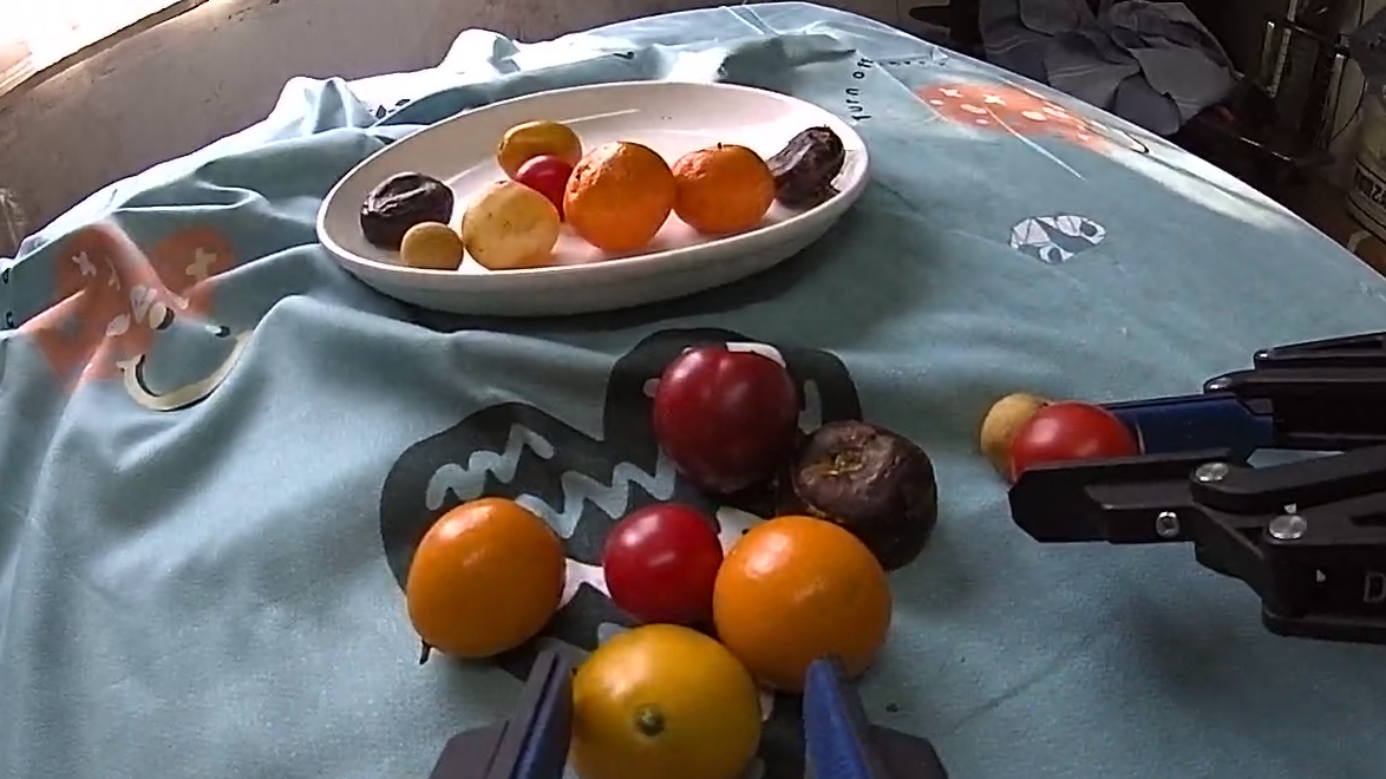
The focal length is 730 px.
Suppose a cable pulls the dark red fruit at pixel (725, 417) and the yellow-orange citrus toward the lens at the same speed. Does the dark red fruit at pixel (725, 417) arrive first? no
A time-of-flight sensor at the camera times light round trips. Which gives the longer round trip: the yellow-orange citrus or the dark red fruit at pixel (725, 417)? the dark red fruit
